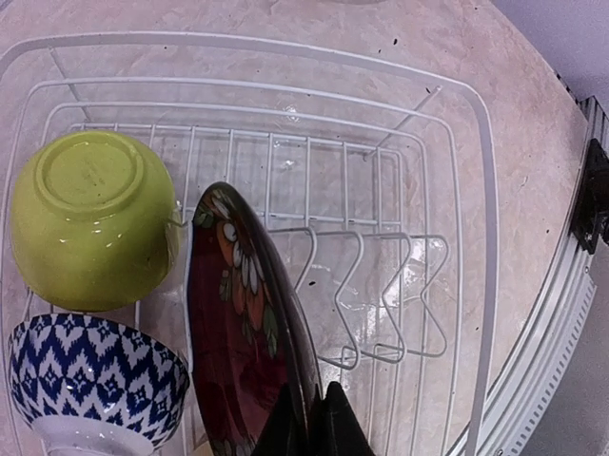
[request] distance from camera to pixel [225, 380] (inches)? Round it. Leave out the unit.
[reply] 6
[request] What's the depth to pixel [33, 307] (inches)? Round it. Leave out the unit.
[reply] 8
[request] Let me know the depth of pixel [406, 236]. Answer in inches. Round it. Leave out the unit.
[reply] 11
[request] How far do you reckon pixel [225, 380] is from pixel [575, 153] (inches)? Round it. Leave out the unit.
[reply] 21
